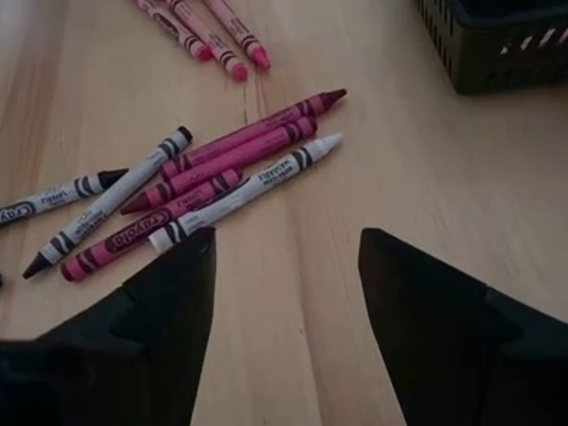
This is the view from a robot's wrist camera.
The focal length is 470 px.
left or right of the gripper, the silvery-grey crayon near (x=81, y=226)?
[1] right
[2] left
=> 2
how far is the pink crayon near (x=286, y=136) in front of gripper along the direction its pointing
[1] 0.023 metres
[2] 0.048 metres
[3] 0.100 metres
[4] 0.011 metres
=> 3
Does the TCP fall short of the silvery-grey crayon near (x=81, y=226) after 0.14 metres along its heading?
[1] No
[2] Yes
=> 1
